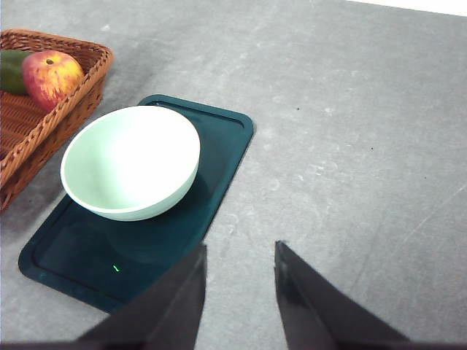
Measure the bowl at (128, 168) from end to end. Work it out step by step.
Actual size ≈ 12.6 cm
Endpoints: (61, 163), (198, 163)
Size in pixels = 198 − 61 = 137 px
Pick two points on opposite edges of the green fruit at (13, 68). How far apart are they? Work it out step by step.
Actual size ≈ 5.5 cm
Endpoints: (10, 91), (16, 50)
Size in pixels = √((16 − 10)² + (91 − 50)²) = 41 px
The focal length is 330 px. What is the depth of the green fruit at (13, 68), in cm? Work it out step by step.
Depth = focal length × actual size / size in pixels = 330 × 5.5 / 41 = 44.3 cm
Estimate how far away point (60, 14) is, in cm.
61.5
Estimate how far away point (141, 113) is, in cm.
36.0
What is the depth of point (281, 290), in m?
0.108
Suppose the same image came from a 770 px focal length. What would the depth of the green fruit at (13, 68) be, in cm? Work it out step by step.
Depth = focal length × actual size / size in pixels = 770 × 5.5 / 41 = 103.3 cm
